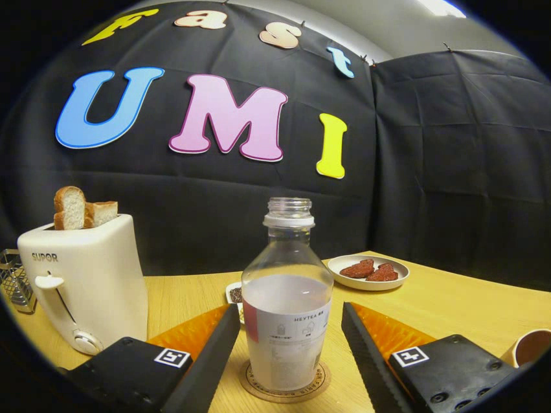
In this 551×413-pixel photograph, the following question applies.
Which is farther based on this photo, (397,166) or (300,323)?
(397,166)

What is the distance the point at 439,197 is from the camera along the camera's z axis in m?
0.784

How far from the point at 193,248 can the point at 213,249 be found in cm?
5.5

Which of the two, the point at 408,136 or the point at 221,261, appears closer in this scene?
the point at 221,261

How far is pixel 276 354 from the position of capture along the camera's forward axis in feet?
0.357

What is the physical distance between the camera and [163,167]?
18.58 inches

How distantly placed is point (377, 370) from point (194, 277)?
419mm

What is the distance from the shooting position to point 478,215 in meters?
0.615

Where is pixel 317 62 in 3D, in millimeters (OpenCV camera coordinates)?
(172, -793, 768)

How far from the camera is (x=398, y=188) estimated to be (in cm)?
95.9

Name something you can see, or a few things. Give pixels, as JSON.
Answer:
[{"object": "toaster", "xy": [86, 279]}, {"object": "coaster", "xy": [286, 397]}]

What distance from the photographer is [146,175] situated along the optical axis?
0.449 metres

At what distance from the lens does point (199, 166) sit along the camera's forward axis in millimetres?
523

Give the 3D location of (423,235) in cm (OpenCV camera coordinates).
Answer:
(71.1, 15.0, 83.9)

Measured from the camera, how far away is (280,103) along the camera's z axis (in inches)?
25.81

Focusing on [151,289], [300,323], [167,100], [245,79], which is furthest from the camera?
[245,79]

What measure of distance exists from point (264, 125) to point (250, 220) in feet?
1.113
